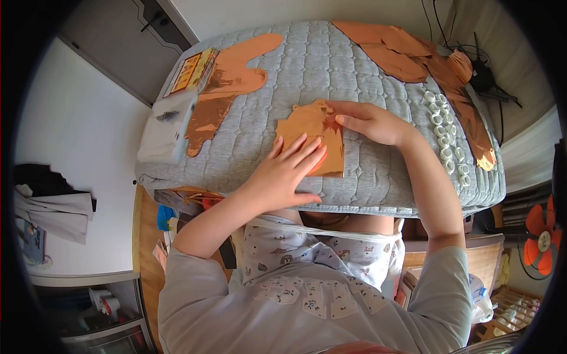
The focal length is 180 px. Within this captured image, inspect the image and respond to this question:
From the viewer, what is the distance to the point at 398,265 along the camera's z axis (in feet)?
1.70

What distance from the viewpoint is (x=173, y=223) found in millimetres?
736

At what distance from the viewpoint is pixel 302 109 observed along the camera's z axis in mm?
364

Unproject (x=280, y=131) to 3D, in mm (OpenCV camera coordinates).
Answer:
(-20, -106, 359)

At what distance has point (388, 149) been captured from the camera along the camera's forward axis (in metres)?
0.32

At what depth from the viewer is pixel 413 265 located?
0.55 m

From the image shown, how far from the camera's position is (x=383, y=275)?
0.46 metres

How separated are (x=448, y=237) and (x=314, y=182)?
0.30 metres

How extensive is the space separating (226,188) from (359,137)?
11.96 inches

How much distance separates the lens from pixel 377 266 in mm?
447

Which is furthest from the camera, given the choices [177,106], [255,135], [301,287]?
[177,106]

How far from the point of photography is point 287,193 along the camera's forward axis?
31.4 cm

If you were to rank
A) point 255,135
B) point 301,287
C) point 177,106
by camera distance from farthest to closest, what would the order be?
point 177,106
point 255,135
point 301,287

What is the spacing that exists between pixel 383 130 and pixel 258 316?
339 mm

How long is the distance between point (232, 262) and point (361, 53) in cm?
86.9

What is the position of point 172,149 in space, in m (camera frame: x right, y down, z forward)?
(-0.305, -0.090, 0.393)

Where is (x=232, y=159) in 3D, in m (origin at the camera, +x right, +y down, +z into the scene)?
(-0.124, -0.052, 0.371)

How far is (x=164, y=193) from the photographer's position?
0.58 m

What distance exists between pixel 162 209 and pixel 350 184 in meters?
1.26

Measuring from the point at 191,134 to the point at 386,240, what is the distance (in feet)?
2.05

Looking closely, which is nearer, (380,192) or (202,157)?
(380,192)

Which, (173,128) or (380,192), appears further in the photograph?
(173,128)

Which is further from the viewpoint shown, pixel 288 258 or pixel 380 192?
pixel 288 258
